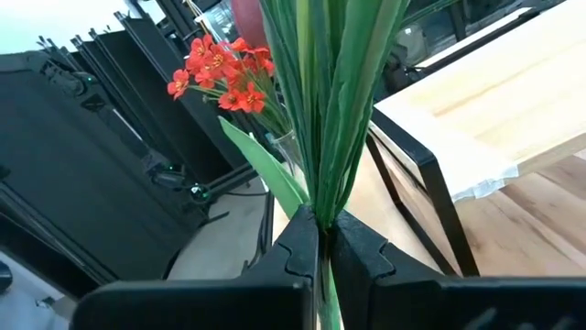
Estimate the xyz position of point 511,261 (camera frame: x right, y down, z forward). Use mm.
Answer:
(198, 90, 272)

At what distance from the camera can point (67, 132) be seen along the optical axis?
1.93 meters

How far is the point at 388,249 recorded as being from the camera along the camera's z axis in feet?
0.23

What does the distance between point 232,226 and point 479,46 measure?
207.3 centimetres

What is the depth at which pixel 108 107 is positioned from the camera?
2.205ft

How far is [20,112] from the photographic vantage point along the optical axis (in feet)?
5.74

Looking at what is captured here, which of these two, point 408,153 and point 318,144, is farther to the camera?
point 408,153

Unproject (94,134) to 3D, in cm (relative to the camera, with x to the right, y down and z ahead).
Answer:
(-144.3, -21.4, 206.4)

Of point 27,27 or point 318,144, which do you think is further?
point 27,27

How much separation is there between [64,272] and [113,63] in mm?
1637

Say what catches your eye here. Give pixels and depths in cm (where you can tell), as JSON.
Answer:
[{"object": "clear glass vase", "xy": [288, 155]}, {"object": "bundled green stems", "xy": [320, 196], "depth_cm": 9.5}]

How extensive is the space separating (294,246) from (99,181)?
2.40 metres

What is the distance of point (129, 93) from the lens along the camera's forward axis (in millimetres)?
2411

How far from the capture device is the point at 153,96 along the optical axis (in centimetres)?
253.7

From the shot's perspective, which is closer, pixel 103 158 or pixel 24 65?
pixel 24 65

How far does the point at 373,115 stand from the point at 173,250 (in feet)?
8.07

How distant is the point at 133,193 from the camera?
2195 mm

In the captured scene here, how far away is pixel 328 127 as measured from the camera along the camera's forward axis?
8.8 centimetres
